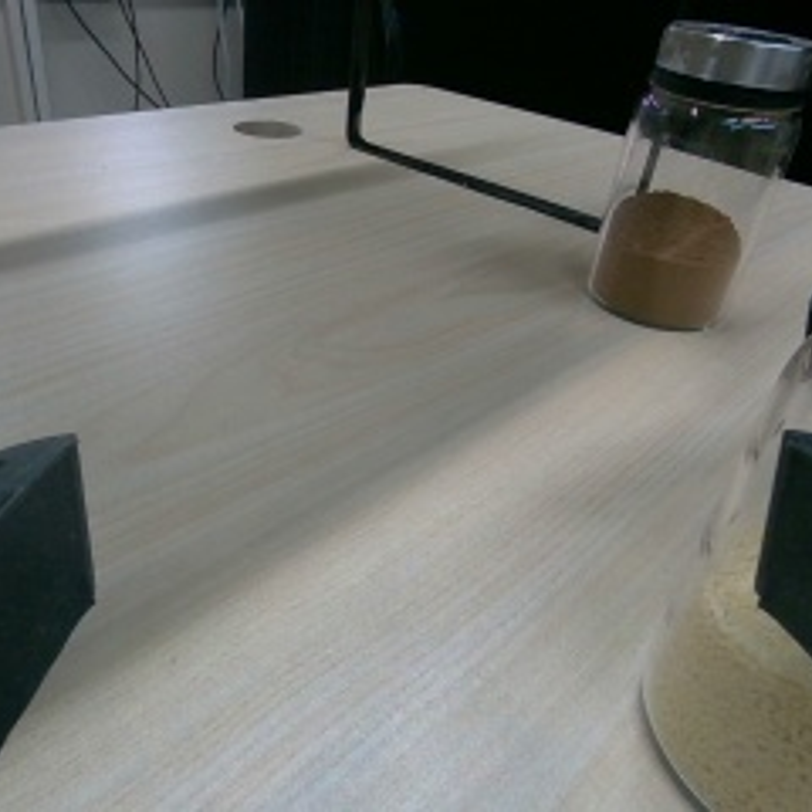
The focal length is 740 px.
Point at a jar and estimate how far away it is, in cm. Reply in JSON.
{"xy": [715, 123], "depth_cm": 25.7}
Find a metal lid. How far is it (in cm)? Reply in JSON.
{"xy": [712, 52], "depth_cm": 24.8}
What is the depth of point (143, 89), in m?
1.689
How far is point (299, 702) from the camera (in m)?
0.143
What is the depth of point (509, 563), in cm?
18.1
